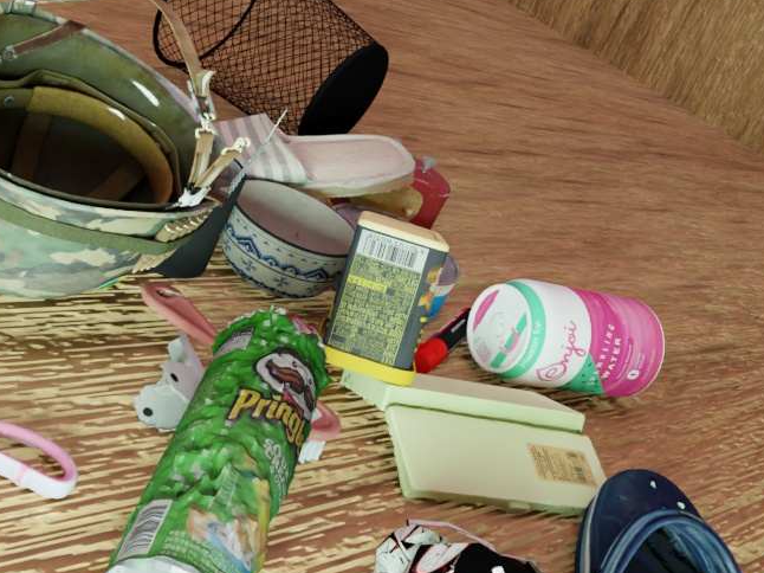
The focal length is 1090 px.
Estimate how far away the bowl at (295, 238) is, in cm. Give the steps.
Edge pixels: (228, 219), (344, 267)
True size ≈ 10.4 cm
Size in the image = √((344 - 228)² + (267 - 219)²) = 126 px
Distance = focal length · true size / size in the image = 1090 · 10.4 / 126 = 90.0 cm
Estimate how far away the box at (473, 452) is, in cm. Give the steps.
Edge pixels: (345, 387), (582, 413)
True size ≈ 17.3 cm
Size in the image = √((582 - 345)² + (413 - 387)²) = 238 px
Distance = focal length · true size / size in the image = 1090 · 17.3 / 238 = 79.2 cm
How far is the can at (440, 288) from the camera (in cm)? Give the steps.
Edge pixels: (340, 202), (437, 317)
True size ≈ 13.5 cm
Size in the image = √((437 - 340)² + (317 - 202)²) = 150 px
Distance = focal length · true size / size in the image = 1090 · 13.5 / 150 = 98.1 cm
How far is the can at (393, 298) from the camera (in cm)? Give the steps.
Edge pixels: (406, 222), (363, 374)
True size ≈ 11.6 cm
Size in the image = √((406 - 363)² + (374 - 222)²) = 158 px
Distance = focal length · true size / size in the image = 1090 · 11.6 / 158 = 80.0 cm
